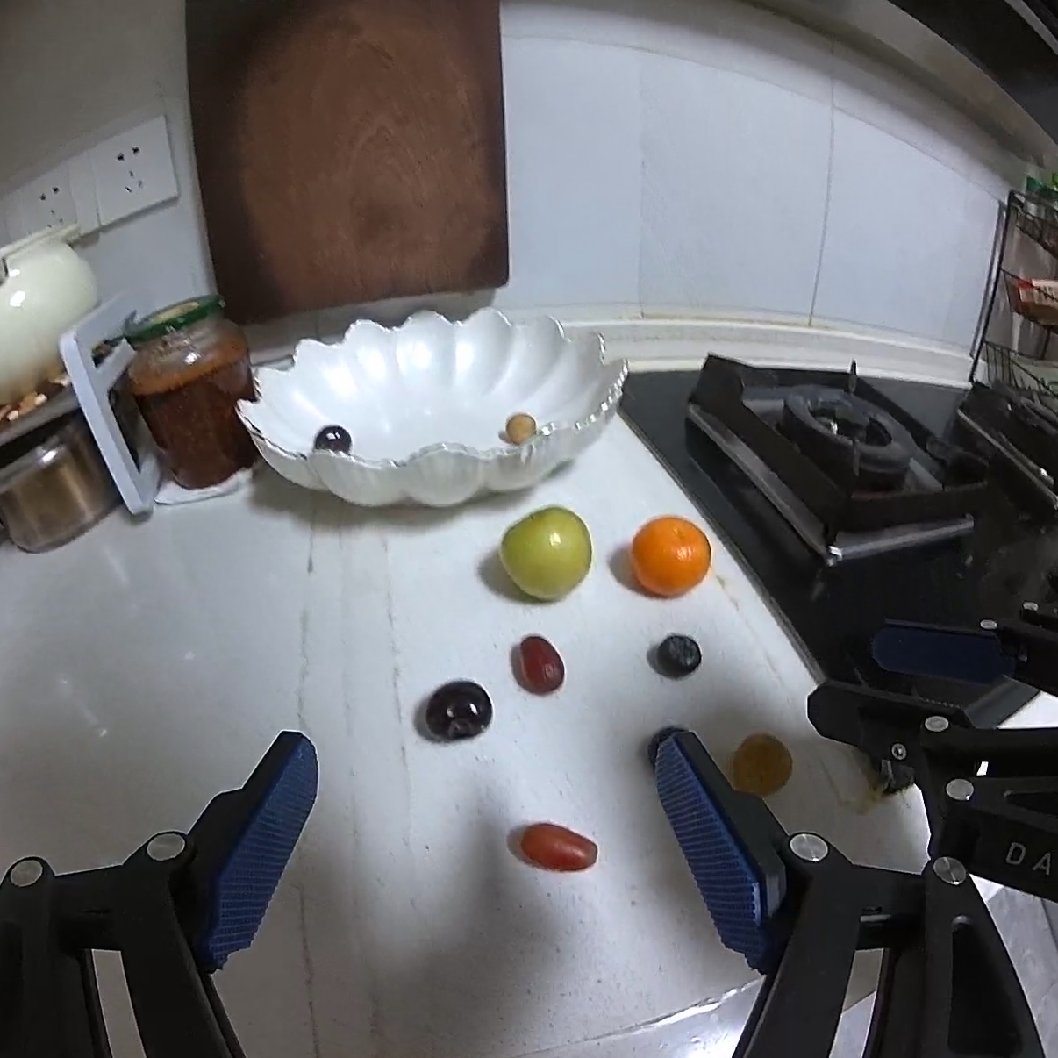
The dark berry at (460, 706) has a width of 28 mm.
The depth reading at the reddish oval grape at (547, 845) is 185 mm.
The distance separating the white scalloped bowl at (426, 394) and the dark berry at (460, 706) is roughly 336 mm.
